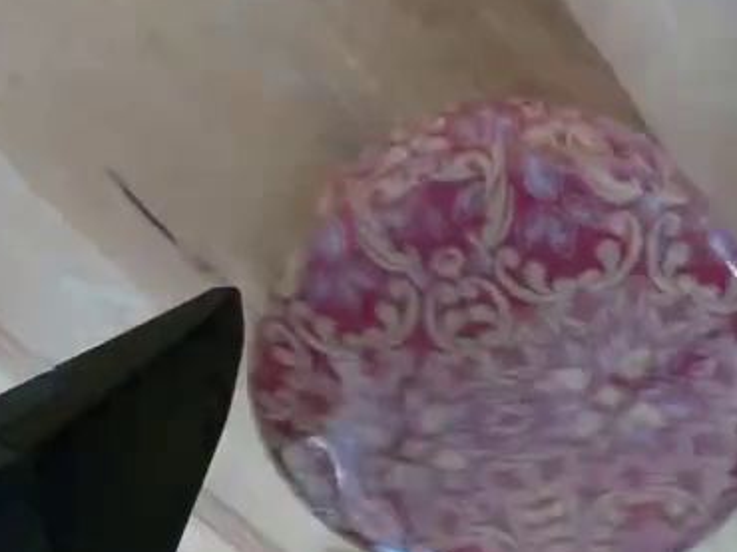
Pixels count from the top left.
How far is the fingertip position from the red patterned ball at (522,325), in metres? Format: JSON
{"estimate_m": 0.035}
